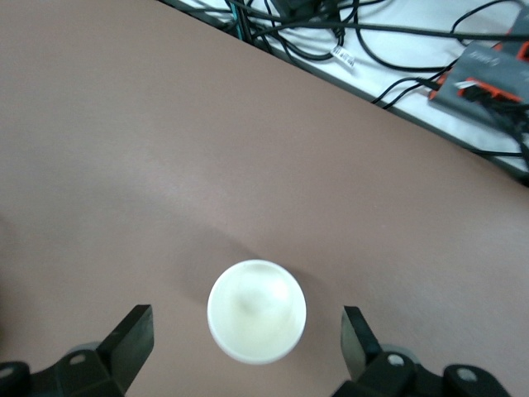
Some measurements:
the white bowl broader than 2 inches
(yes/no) yes
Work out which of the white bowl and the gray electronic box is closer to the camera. the white bowl
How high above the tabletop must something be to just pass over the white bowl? 3.3 inches
